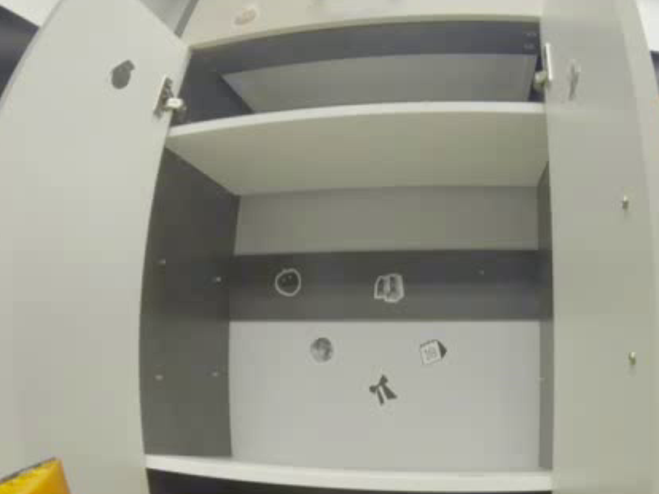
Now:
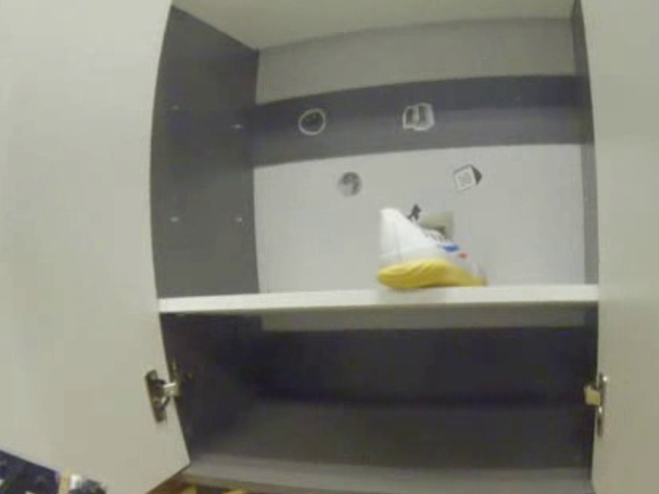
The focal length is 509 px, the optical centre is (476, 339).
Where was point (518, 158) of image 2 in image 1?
[481, 334]
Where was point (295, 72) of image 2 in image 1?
[273, 225]
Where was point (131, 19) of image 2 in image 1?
[124, 160]
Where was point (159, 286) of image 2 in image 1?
[146, 442]
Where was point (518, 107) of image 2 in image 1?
[483, 282]
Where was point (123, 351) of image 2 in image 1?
out of view
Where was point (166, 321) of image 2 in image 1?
[152, 476]
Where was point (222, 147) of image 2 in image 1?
[201, 298]
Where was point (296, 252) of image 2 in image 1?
[268, 415]
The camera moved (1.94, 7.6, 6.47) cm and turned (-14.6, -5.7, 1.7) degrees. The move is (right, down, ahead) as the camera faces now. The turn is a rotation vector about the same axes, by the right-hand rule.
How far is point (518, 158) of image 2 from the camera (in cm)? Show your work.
In image 1: (481, 334)
Lens distortion: too large to triangulate
Estimated depth ~ 66.5 cm
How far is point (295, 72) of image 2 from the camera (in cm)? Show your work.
In image 1: (273, 225)
Lens distortion: too large to triangulate
Estimated depth ~ 65.9 cm
